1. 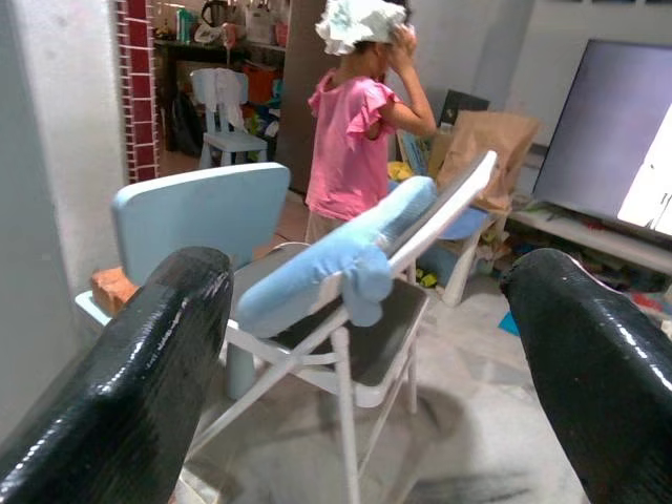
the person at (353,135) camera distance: 1037 mm
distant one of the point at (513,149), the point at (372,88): The point at (513,149)
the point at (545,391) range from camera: 85 mm
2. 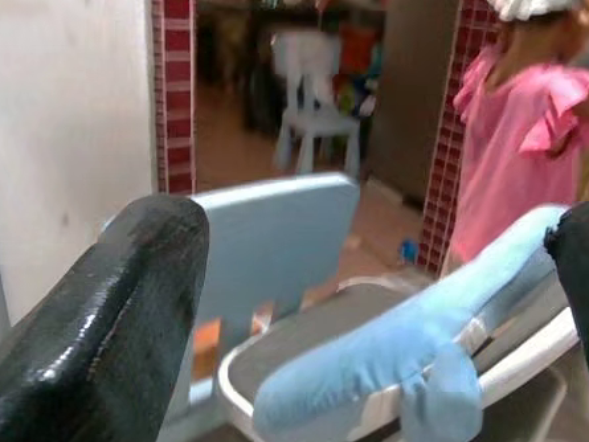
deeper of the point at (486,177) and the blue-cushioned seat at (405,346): The point at (486,177)
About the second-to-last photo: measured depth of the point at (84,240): 932 mm
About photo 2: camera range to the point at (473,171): 993 mm
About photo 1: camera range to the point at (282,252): 969 mm
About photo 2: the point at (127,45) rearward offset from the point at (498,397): 463 mm
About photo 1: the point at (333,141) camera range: 1089 mm
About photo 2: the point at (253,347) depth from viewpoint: 774 mm
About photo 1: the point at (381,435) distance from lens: 1022 mm
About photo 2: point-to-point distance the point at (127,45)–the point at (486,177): 656 mm
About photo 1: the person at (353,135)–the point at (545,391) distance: 999 mm
